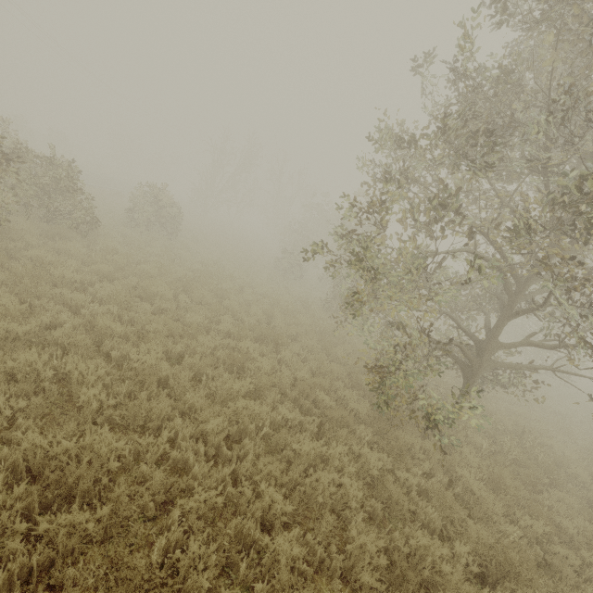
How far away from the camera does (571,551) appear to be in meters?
5.73

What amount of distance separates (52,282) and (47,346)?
2.66 meters

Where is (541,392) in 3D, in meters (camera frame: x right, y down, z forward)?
(14.48, 5.67, 17.52)

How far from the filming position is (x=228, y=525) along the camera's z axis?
3.24m

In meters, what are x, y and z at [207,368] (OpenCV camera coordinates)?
(-1.98, 1.59, 6.57)

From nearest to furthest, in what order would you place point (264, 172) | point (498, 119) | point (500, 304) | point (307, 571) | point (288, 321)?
point (307, 571) → point (498, 119) → point (500, 304) → point (288, 321) → point (264, 172)

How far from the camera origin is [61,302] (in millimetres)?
7016

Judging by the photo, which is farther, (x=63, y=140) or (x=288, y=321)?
(x=63, y=140)

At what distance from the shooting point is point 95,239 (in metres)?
12.0

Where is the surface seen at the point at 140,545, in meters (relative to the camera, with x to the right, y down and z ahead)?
(-1.75, 2.79, 3.32)

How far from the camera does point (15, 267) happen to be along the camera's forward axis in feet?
23.1

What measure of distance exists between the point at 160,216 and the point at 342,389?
13.8 metres

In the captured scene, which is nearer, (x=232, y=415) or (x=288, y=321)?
(x=232, y=415)

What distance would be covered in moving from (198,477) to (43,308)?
210 inches

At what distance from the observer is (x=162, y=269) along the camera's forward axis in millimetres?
11008

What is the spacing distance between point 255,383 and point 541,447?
916cm

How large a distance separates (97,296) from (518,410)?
51.7ft

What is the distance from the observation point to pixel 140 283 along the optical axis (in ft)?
28.9

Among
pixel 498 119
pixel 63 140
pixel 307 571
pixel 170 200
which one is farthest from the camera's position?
pixel 63 140

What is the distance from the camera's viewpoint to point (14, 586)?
2.59m

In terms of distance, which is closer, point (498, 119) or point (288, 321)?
point (498, 119)

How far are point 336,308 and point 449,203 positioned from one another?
9490mm
